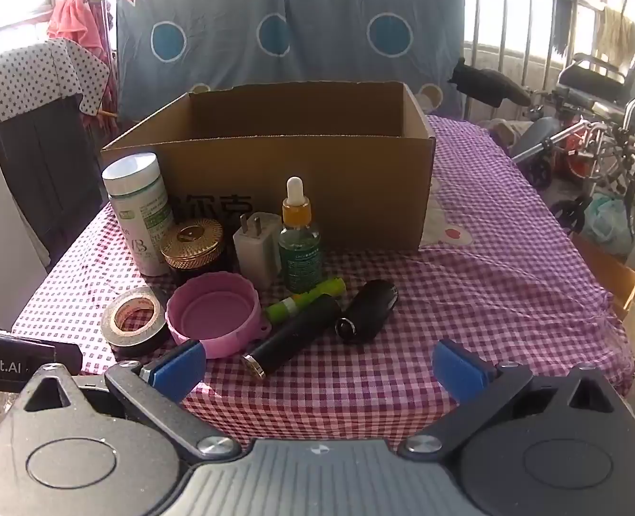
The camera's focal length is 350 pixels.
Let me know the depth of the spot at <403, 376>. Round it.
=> 22 cm.
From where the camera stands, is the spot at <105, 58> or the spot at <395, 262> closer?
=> The spot at <395, 262>.
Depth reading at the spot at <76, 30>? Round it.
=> 119 cm.
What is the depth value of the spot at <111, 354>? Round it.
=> 24 cm.
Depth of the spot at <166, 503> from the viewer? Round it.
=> 4 cm.
